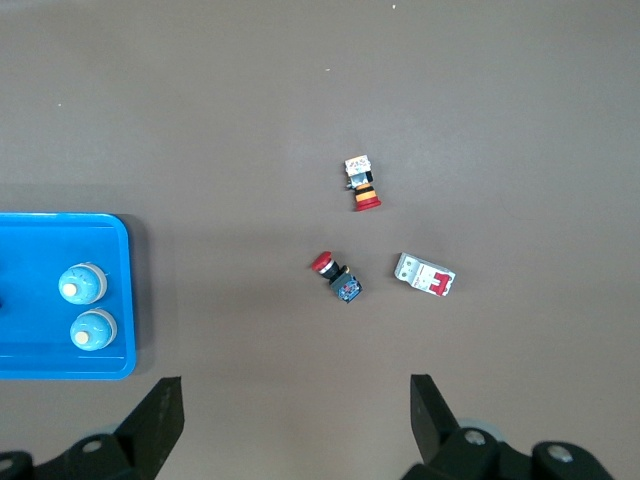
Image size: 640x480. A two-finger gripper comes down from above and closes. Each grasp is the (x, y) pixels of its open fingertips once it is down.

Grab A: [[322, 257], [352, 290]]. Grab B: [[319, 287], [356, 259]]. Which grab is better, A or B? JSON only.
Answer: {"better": "B", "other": "too_narrow"}

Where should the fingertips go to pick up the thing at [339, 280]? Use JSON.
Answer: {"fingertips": [[324, 286], [352, 262]]}

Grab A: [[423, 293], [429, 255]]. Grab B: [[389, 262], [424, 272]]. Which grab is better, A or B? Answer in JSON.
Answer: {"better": "A", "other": "finger_hits_object"}

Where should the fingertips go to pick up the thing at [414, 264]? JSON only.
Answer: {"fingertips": [[416, 291], [430, 254]]}

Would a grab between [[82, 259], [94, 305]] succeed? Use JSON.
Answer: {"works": true}

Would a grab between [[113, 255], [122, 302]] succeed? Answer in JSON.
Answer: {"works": false, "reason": "misses"}

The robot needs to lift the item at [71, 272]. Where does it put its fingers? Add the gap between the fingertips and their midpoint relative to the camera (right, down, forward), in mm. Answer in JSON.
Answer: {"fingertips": [[75, 258], [98, 306]], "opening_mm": 83, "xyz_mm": [-366, 64, 598]}

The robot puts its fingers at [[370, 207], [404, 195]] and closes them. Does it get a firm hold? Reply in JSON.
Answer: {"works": false, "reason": "finger_hits_object"}

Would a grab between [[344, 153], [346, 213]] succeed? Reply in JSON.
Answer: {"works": false, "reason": "slips"}

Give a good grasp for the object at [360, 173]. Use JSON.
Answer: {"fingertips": [[344, 188], [378, 178]]}

